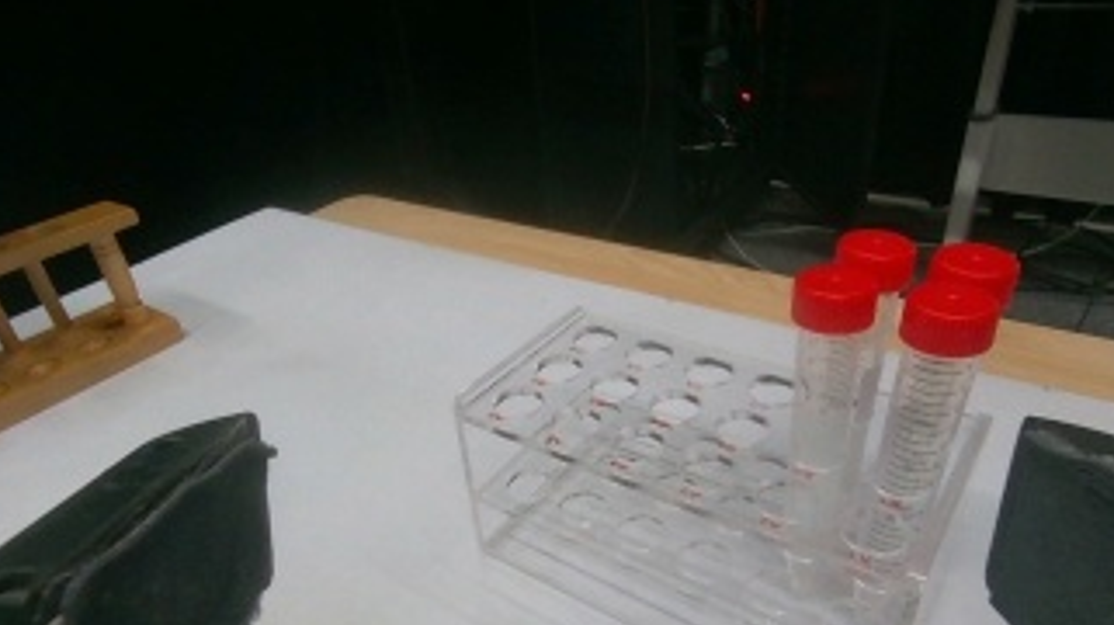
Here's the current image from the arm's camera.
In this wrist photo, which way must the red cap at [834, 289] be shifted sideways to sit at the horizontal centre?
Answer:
left
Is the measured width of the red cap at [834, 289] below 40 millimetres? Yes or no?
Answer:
Yes
